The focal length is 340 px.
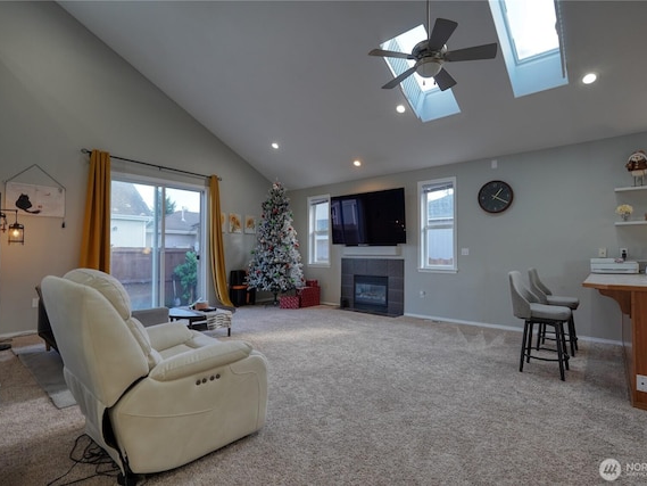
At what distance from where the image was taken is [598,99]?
3.67 meters

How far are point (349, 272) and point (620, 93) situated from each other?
4833 millimetres

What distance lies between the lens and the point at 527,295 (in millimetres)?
3591

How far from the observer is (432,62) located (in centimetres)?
262

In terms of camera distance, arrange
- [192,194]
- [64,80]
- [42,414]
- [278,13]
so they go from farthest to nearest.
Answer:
[192,194]
[64,80]
[278,13]
[42,414]

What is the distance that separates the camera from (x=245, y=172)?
745cm

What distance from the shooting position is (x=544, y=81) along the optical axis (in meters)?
3.78

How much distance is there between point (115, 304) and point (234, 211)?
5781mm

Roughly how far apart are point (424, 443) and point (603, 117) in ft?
14.0

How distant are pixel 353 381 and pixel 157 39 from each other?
17.6ft

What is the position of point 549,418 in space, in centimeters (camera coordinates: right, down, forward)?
(158, 122, 227)

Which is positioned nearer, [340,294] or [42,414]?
[42,414]

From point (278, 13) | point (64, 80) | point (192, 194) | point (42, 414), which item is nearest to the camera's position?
point (42, 414)

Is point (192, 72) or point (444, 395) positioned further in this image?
point (192, 72)

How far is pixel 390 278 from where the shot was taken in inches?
244

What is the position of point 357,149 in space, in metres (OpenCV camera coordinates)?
(0.61, -1.63, 5.87)

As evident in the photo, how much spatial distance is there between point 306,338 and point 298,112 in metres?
3.50

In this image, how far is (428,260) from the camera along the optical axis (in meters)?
5.81

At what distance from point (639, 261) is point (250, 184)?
6.72 m

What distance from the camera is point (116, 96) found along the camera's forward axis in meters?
5.58

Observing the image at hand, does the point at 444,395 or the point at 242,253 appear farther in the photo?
the point at 242,253

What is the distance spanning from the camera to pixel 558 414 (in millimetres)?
2312

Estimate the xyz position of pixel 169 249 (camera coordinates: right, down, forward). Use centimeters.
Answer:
(-279, 12, 631)
